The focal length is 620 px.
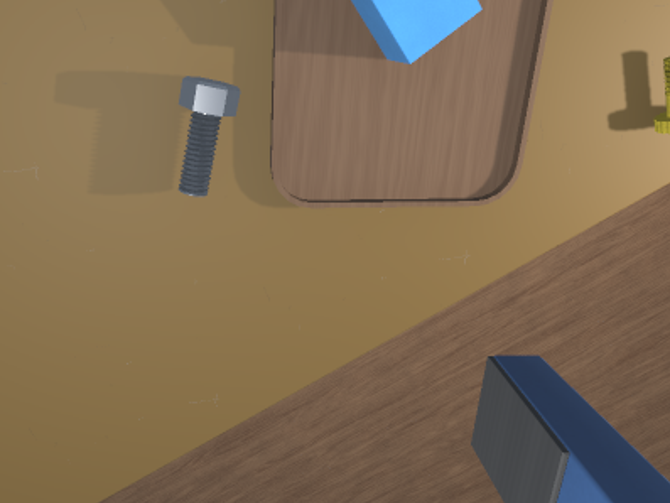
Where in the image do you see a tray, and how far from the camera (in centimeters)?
(464, 85), 42.6 centimeters

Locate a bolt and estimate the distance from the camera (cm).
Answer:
(203, 129), 37.8 cm

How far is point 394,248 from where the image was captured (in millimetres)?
459

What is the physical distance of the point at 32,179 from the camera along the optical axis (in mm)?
388

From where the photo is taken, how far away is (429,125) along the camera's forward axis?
0.43m

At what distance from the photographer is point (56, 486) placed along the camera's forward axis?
0.47m

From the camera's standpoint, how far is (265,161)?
0.42 meters

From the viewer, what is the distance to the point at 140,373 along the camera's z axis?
0.45 m

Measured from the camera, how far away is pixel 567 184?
469mm

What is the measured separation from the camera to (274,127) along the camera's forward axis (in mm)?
401
